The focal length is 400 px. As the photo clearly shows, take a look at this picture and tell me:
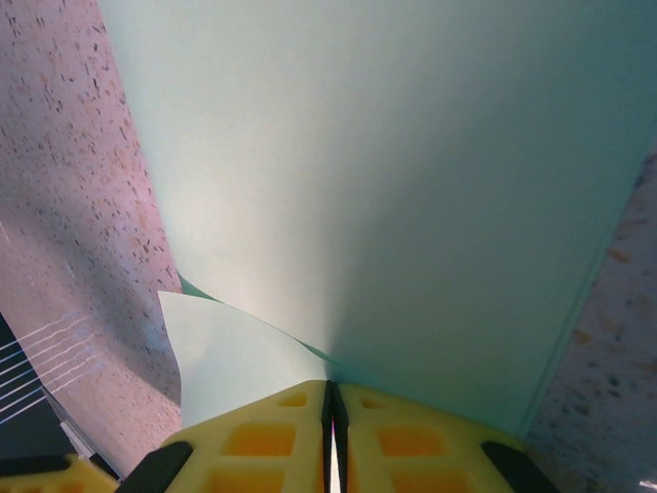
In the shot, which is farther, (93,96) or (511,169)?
(93,96)

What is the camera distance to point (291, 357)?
9.9cm

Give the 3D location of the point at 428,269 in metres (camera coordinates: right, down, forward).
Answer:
(0.015, 0.003, 0.062)

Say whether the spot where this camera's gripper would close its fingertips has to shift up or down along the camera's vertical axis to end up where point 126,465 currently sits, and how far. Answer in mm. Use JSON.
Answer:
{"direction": "down", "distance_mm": 176}

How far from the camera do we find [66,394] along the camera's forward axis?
479 mm

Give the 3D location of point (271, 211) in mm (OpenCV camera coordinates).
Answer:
(-12, -8, 80)

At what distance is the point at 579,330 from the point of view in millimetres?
51

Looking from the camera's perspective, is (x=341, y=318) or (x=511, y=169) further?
(x=341, y=318)

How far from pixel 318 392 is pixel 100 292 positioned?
0.497ft

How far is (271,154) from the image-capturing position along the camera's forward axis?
0.074m

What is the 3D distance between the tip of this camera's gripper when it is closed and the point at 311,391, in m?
0.014

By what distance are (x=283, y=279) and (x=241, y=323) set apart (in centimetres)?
2.7

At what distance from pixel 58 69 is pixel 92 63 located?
0.97 inches

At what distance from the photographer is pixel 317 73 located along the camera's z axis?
2.37 inches

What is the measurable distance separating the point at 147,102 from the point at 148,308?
0.088 m

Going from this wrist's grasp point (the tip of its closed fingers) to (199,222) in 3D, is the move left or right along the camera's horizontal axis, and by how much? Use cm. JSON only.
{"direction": "left", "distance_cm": 3.4}

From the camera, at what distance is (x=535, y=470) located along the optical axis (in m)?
0.055

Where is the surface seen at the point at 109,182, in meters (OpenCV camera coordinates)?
(-0.070, -0.022, 0.127)

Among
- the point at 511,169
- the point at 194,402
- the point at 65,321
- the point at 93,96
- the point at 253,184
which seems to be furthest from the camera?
the point at 65,321

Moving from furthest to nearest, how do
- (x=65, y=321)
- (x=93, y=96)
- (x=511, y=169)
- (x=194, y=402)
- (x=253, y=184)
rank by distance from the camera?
(x=65, y=321) → (x=194, y=402) → (x=93, y=96) → (x=253, y=184) → (x=511, y=169)

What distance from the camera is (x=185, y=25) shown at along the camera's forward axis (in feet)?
0.244

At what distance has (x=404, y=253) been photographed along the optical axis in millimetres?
64

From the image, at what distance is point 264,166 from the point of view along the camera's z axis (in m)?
0.076

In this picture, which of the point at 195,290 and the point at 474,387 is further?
the point at 195,290

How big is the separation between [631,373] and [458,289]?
23 millimetres

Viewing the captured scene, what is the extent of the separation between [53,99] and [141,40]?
65 millimetres

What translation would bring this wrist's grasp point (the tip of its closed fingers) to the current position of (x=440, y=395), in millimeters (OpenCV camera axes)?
(19, -8, -21)
